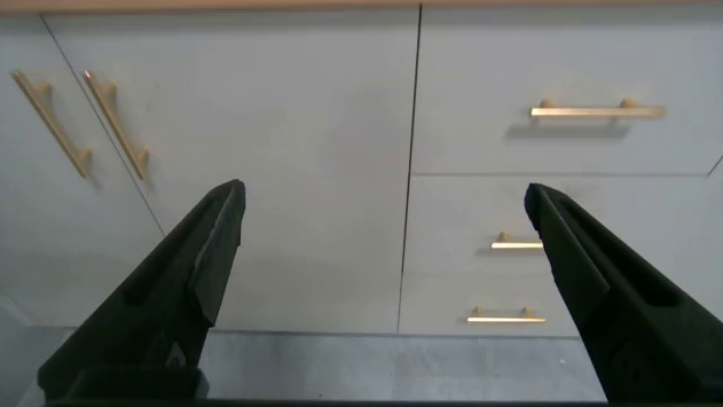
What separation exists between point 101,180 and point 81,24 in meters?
0.236

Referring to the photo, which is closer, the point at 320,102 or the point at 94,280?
the point at 320,102

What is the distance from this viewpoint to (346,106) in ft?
1.443

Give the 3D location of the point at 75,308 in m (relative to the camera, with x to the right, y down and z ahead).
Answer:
(-0.656, 0.242, 0.852)

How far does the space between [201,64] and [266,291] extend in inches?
19.10

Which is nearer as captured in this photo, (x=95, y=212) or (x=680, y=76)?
(x=680, y=76)

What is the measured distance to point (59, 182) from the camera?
0.547 m

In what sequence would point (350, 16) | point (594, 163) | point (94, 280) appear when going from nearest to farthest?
1. point (350, 16)
2. point (594, 163)
3. point (94, 280)

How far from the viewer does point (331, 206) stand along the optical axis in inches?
22.20

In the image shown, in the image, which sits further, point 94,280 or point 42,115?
point 94,280

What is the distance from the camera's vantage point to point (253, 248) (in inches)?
25.47

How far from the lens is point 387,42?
15.18 inches

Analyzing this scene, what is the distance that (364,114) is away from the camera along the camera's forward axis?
1.467 feet

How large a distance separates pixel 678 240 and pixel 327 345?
728 mm

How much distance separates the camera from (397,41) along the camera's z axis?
38.4cm

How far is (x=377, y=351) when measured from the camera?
0.896m

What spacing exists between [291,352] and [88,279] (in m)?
0.461

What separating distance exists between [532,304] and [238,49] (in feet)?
2.293

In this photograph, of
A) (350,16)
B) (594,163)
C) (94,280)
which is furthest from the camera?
(94,280)

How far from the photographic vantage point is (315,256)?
656 mm

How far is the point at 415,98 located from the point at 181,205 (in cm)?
38.6

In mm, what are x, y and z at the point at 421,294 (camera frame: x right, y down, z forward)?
(116, 177, 736)

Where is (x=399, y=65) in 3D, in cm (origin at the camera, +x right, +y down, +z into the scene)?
(4.1, -14.8, 40.3)
